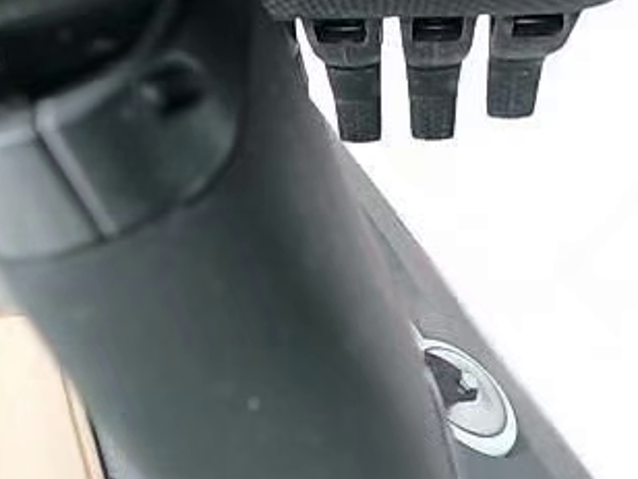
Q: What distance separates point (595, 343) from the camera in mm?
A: 584 mm.
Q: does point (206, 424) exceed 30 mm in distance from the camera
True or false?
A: True.
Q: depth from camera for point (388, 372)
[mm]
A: 74 mm.
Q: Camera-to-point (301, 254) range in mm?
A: 62 mm.
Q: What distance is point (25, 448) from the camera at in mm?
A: 417 mm.
